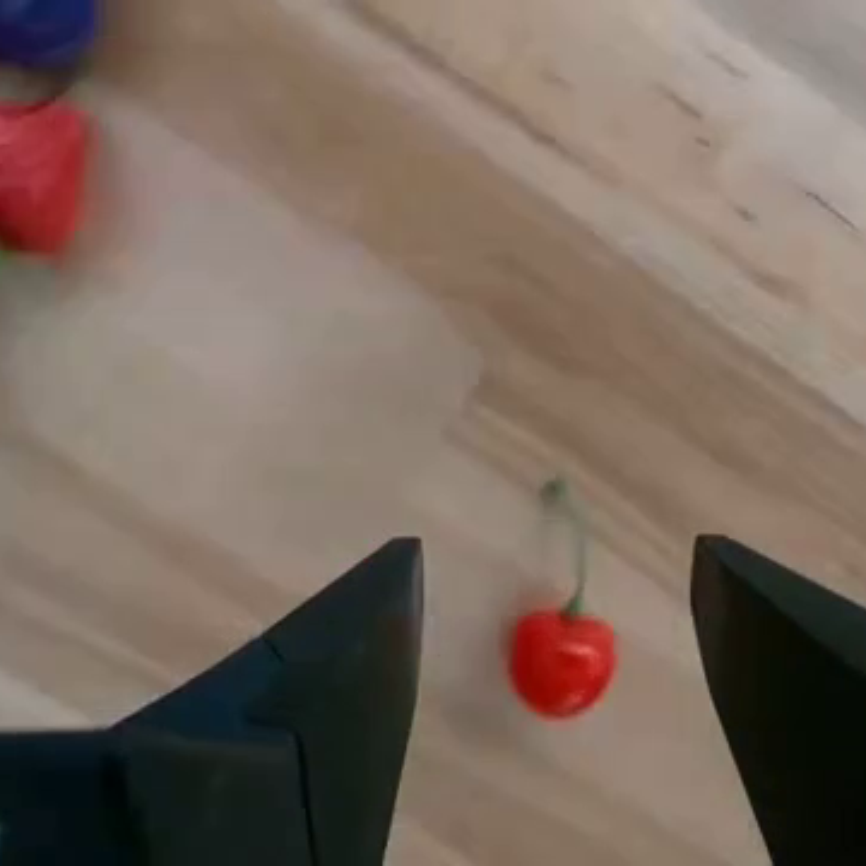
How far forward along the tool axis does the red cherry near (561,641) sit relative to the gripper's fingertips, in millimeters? 63
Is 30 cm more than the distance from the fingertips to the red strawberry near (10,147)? Yes
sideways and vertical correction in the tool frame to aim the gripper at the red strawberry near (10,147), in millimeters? 110 to the left, then 56 up
